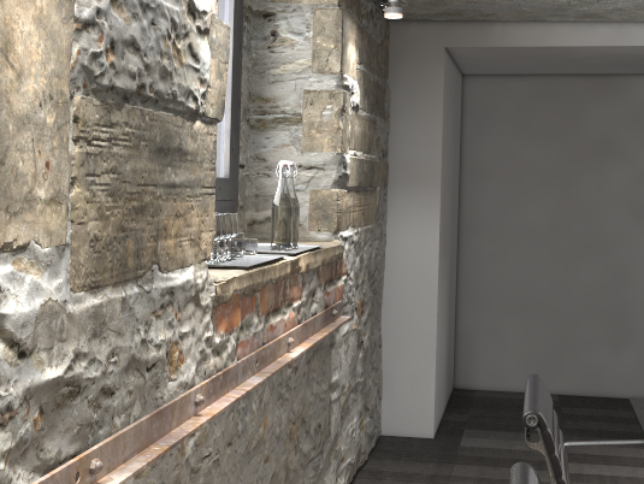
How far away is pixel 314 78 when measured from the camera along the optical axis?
4.18 m

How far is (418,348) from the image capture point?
18.1ft

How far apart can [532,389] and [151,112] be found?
1.10 m

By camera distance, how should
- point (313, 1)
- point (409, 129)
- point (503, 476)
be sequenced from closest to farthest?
1. point (313, 1)
2. point (503, 476)
3. point (409, 129)

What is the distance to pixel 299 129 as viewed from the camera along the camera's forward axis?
4.21 metres

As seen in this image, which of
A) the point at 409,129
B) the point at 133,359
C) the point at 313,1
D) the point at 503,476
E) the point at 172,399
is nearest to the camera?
the point at 133,359

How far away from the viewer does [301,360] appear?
11.5ft

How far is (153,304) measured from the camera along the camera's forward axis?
218 cm

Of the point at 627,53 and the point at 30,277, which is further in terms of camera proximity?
the point at 627,53

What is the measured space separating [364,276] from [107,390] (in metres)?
2.94

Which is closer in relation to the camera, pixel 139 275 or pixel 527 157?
pixel 139 275

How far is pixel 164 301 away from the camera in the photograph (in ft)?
7.35

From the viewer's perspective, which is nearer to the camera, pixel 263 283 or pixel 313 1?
pixel 263 283

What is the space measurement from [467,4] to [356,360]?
1.71 m

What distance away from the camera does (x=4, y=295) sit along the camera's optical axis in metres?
1.57

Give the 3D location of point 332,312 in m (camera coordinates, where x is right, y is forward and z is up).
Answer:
(0.04, 3.96, -0.26)

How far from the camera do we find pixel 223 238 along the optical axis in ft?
9.65

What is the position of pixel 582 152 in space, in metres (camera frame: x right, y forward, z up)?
(1.64, 6.63, 0.56)

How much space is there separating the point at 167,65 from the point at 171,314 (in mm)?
525

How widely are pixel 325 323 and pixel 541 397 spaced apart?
147 cm

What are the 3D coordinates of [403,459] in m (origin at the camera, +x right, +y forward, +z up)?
(0.39, 5.11, -1.03)

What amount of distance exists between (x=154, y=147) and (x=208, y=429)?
2.49 ft

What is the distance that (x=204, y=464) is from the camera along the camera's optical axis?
101 inches
